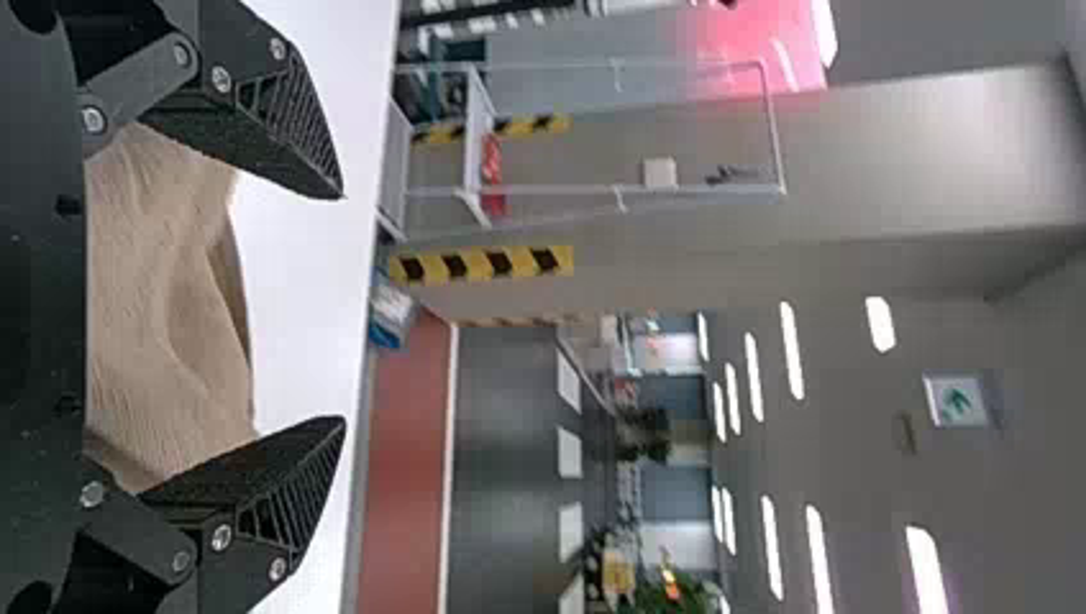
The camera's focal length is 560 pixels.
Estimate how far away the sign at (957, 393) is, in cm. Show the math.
Physical size ≈ 24.5 cm
Opposite edges: (957, 374), (957, 425)
Size in pixels = 425 - 374 = 51 px
Distance = focal length * physical size / size in pixels = 560 * 24.5 / 51 = 269.0 cm
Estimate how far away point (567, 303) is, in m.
2.684
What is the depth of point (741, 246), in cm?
208.9
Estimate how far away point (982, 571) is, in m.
2.834
